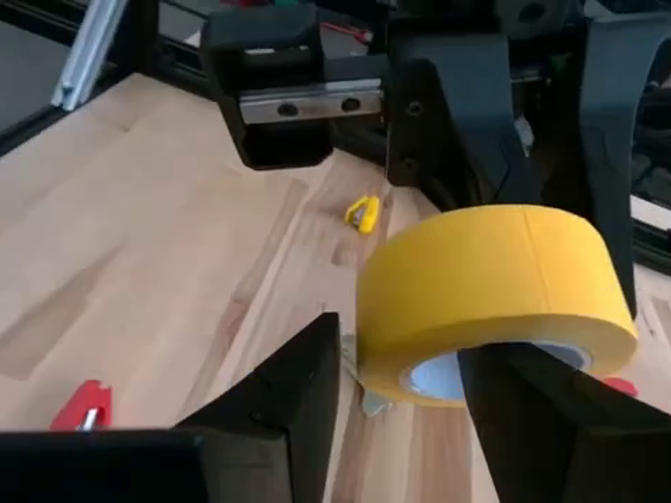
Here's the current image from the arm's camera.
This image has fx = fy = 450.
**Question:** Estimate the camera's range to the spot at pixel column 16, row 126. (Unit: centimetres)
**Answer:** Roughly 40.3 cm

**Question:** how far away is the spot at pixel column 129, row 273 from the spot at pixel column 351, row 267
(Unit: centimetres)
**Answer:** Roughly 17.2 cm

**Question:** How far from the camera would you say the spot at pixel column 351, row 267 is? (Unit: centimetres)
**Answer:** Roughly 39.3 cm

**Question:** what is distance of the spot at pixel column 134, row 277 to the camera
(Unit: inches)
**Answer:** Roughly 12.9 in

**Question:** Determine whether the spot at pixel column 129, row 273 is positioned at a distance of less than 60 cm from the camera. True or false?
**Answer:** True

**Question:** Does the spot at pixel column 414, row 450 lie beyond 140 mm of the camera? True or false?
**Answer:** True

